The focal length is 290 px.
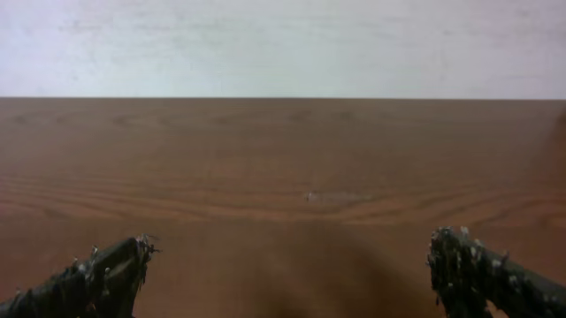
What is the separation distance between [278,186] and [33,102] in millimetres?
588

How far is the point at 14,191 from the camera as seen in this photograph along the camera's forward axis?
14.35 inches

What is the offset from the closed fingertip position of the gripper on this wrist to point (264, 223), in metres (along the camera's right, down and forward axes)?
(-0.017, 0.039, 0.222)

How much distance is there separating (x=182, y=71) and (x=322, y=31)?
0.289m

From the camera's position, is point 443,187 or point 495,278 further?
point 443,187

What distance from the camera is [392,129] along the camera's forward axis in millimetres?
491

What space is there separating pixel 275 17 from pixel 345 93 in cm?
20.3

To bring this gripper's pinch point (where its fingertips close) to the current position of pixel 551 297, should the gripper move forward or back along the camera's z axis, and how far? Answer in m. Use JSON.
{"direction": "back", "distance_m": 0.040}

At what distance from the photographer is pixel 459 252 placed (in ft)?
0.256

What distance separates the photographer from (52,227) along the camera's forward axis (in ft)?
1.027

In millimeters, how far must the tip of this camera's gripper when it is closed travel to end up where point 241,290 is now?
181

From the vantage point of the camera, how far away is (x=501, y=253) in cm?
28.1

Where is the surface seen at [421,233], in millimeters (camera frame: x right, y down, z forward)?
(150, 81, 303)

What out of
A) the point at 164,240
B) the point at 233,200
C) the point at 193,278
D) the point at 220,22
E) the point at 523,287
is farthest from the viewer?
the point at 220,22

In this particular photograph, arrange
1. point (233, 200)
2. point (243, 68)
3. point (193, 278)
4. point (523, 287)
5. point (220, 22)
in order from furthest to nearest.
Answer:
point (243, 68) → point (220, 22) → point (233, 200) → point (193, 278) → point (523, 287)

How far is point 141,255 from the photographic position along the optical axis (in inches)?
3.78

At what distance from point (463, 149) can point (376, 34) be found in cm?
25.9

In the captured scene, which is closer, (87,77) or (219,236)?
(219,236)

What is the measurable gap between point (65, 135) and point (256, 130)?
0.324 meters

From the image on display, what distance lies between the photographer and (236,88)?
59.9cm

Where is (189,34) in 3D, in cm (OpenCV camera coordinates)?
(-17.2, -23.4, 54.4)

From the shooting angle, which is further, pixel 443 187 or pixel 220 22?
pixel 220 22

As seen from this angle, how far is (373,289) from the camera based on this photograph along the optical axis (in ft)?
0.825

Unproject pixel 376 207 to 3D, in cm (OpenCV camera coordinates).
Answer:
(11.3, 5.8, 33.6)

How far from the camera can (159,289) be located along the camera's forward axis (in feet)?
0.831

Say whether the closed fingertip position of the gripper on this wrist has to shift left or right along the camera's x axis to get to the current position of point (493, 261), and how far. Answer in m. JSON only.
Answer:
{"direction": "right", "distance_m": 0.051}

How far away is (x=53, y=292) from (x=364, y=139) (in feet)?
1.467
